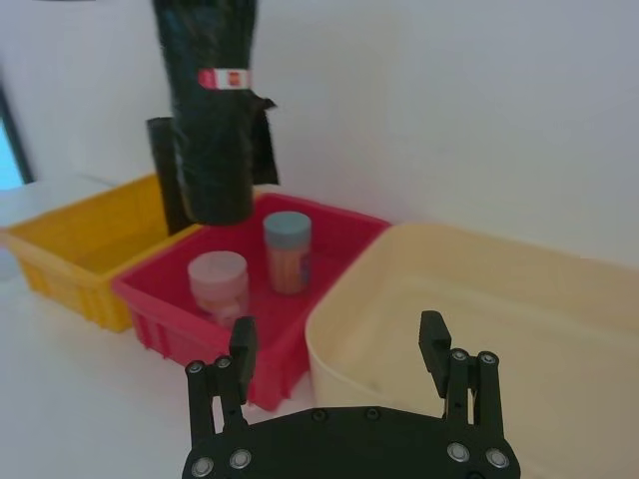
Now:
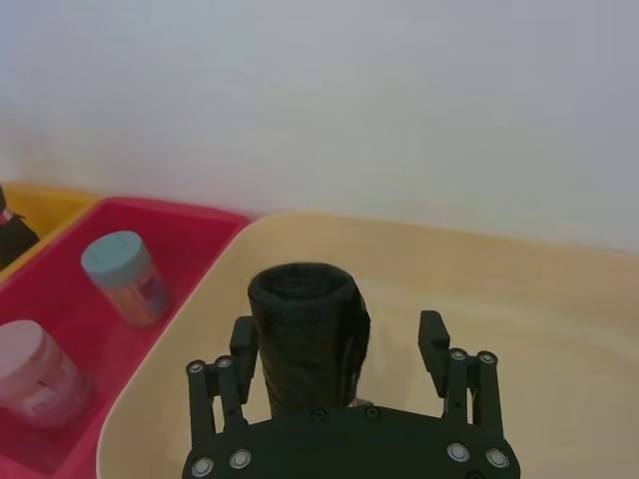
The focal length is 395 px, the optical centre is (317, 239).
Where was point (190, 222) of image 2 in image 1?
[336, 220]
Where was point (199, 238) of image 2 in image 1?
[339, 235]
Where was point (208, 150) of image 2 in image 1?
[370, 162]
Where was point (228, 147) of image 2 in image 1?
[388, 161]
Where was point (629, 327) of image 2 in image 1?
out of view
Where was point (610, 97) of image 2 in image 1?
out of view
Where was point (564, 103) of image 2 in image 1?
out of view
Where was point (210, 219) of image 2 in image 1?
[355, 219]
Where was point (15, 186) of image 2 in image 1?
hidden
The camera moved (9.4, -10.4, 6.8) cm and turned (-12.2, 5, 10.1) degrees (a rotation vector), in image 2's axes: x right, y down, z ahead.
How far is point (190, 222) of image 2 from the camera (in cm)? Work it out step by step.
Match in image 1: (336, 220)
Lens distortion: small
Without the rotation = (336, 220) rotated by (12.2, -5, -10.1) degrees = (290, 134)
Parallax in x = 290 - 190 = 100 px
Pixels from centre = 290 - 317 = -27 px
Depth = (focal length * move right - pixels from centre * move ahead) / parallax = (395 * 9.4 - (-27) * 6.8) / 100 = (3713 - (-183.6)) / 100 = 3896.6 / 100 = 39.0 cm
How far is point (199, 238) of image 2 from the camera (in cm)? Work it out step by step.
Match in image 1: (339, 235)
Lens distortion: small
Without the rotation = (339, 235) rotated by (12.2, -5, -10.1) degrees = (296, 149)
Parallax in x = 296 - 199 = 97 px
Pixels from centre = 296 - 317 = -21 px
Depth = (focal length * move right - pixels from centre * move ahead) / parallax = (395 * 9.4 - (-21) * 6.8) / 97 = (3713 - (-142.8)) / 97 = 3855.8 / 97 = 39.8 cm
